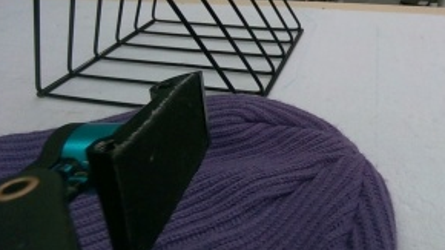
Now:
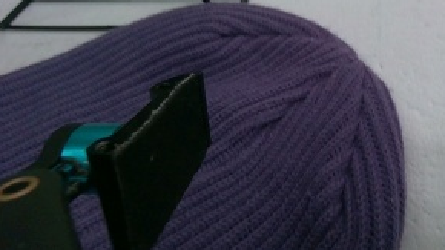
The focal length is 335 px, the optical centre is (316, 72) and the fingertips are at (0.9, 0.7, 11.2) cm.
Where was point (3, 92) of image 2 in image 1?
[35, 146]
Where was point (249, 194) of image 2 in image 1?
out of view
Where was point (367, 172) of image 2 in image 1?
[365, 244]
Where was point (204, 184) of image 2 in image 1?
[215, 244]
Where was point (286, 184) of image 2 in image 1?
out of view
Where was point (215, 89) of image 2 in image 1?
[234, 164]
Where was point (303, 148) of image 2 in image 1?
[309, 219]
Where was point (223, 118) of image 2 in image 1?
[240, 187]
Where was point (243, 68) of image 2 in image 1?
[260, 149]
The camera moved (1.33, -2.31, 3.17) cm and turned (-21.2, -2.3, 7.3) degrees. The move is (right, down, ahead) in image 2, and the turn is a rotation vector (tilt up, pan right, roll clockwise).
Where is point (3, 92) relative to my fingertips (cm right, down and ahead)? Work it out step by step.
Match in image 1: (35, 146)
Lens distortion: small
Corrected for the turn = (35, 146) rotated by (21.2, 2.3, -7.3) degrees = (68, 53)
Disparity in x = 68 − 3 = 65 px
Pixels from centre = 68 − 316 = -248 px
Depth = (focal length × move right − pixels from centre × move ahead) / disparity = (335 × 1.33 − (-248) × 3.17) / 65 = (445.55 − (-786.16)) / 65 = 1231.71 / 65 = 18.9 cm
Right of the camera = (x − centre x) × depth / focal length = (3 − 316) × 18.9 / 335 = -17.7 cm
Down from the camera = (y − centre y) × depth / focal length = (92 − 72) × 18.9 / 335 = 1.1 cm
From the fingertips = (right, down, depth) − fingertips = (-17.7, 1.1, 18.9) − (0.9, 0.7, 11.2) = (-18.6, 0.4, 7.7) cm
Between the fingers? no
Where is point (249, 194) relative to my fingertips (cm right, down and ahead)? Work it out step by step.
Match in image 1: out of view, so can't triangulate
Depth ≈ 13.0 cm
Right of the camera = (x − centre x) × depth / focal length = (249 − 316) × 13.0 / 335 = -2.6 cm
Down from the camera = (y − centre y) × depth / focal length = (194 − 72) × 13.0 / 335 = 4.7 cm
From the fingertips = (right, down, depth) − fingertips = (-2.6, 4.7, 13.0) − (0.9, 0.7, 11.2) = (-3.5, 4.0, 1.8) cm
Between the fingers? no
